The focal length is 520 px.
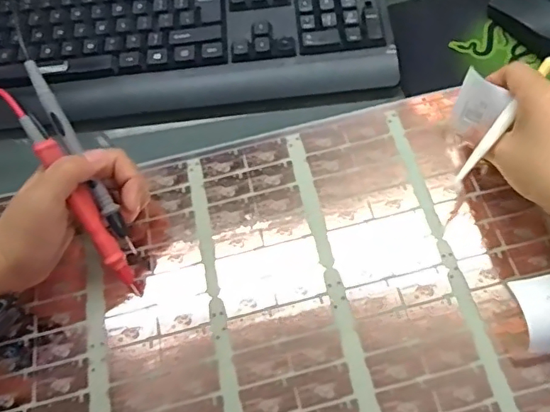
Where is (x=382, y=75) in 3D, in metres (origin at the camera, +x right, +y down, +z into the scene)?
(0.094, -0.114, 0.452)

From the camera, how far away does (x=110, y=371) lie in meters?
0.360

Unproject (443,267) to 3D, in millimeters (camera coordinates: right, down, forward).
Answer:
(121, 44, 366)

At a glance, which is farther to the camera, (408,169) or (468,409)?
(408,169)

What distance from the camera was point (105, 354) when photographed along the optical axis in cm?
36.6

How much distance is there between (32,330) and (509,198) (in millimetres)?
363

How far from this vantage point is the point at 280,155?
43.0 cm

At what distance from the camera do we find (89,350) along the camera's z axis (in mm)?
369

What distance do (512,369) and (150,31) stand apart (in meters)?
0.402

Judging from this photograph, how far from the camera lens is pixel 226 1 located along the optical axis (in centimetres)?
48.5

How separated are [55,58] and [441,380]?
1.348ft

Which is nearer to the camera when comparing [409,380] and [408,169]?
[409,380]

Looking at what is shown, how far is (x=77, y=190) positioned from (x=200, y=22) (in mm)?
206

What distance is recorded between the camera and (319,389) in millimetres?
337

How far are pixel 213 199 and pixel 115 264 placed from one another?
91mm

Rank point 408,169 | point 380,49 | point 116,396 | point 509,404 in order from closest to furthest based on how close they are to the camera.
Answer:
point 509,404 → point 116,396 → point 408,169 → point 380,49

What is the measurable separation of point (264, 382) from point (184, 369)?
55 millimetres

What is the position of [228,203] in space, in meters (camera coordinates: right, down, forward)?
(-0.036, -0.002, 0.414)

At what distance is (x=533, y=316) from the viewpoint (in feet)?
1.038

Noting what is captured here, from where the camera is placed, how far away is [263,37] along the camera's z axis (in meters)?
0.465

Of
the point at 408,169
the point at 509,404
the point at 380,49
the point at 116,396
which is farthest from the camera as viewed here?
the point at 380,49

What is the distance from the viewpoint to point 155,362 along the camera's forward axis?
0.360 metres

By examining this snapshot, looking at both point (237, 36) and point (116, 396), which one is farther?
point (237, 36)
